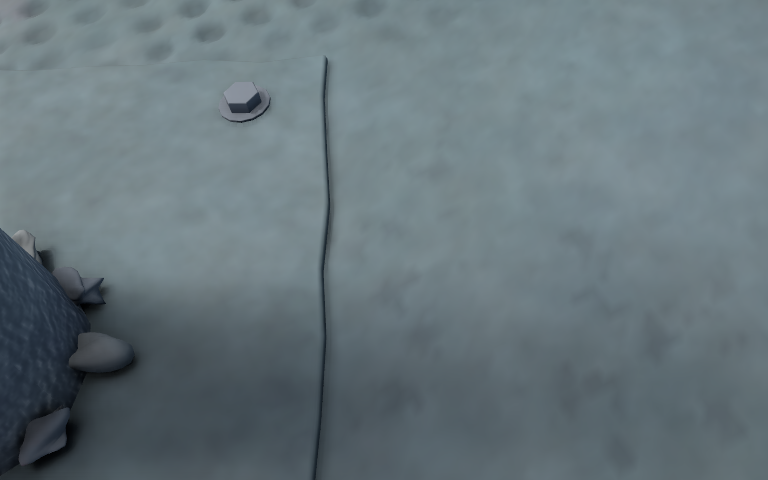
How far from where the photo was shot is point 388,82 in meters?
0.444

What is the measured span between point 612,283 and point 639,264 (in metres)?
0.017

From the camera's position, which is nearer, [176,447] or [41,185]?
[176,447]

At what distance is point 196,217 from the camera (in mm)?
389

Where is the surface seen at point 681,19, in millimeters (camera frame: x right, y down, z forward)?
(183, -136, 447)

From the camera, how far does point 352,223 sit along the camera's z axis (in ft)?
1.250

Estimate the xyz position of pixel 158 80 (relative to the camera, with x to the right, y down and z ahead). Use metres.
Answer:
(-0.144, -0.102, 0.462)

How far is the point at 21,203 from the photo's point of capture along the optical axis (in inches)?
16.14

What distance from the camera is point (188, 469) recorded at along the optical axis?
1.000 ft

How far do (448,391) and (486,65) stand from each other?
21.7 cm

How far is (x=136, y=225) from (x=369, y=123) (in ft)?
0.468

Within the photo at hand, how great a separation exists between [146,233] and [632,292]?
0.815ft

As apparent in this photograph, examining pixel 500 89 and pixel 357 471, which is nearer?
pixel 357 471

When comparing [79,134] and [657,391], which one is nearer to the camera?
[657,391]

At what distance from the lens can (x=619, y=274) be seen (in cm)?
34.4

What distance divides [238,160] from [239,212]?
0.127 feet

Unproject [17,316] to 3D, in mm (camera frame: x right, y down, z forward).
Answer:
(-152, 32, 301)

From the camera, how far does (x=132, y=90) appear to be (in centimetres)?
45.9

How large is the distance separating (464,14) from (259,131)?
0.524ft

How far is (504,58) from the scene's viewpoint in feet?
1.463

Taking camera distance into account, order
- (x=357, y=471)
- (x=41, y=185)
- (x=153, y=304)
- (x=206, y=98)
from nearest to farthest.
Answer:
(x=357, y=471) < (x=153, y=304) < (x=41, y=185) < (x=206, y=98)

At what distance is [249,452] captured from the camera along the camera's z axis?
0.306 m

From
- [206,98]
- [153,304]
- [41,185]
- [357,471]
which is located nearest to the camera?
[357,471]
